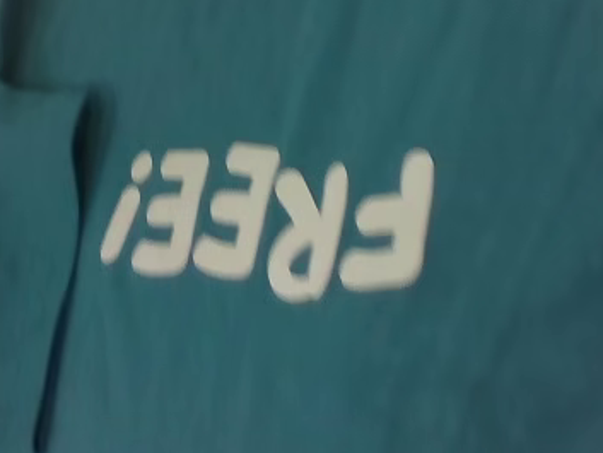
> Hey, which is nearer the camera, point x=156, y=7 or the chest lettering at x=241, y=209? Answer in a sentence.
The chest lettering at x=241, y=209 sits closer.
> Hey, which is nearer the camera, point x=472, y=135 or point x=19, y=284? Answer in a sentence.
Point x=472, y=135 sits closer.
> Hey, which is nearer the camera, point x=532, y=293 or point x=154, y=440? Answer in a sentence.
Point x=532, y=293 sits closer.
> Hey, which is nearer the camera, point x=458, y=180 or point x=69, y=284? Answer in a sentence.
Point x=458, y=180 sits closer.
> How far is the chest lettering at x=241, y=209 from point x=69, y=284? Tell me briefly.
Just about 10.8 cm.
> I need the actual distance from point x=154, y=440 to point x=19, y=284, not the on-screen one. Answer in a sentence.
It's about 12.7 cm.
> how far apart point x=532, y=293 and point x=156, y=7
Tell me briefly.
About 25.4 cm, straight-line.
